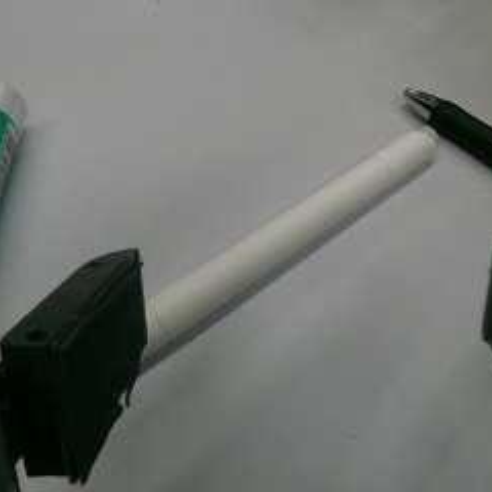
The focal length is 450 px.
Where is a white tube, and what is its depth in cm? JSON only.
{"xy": [195, 296], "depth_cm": 12.5}
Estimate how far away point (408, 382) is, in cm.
12.1
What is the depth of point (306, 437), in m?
0.113
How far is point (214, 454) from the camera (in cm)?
11.1
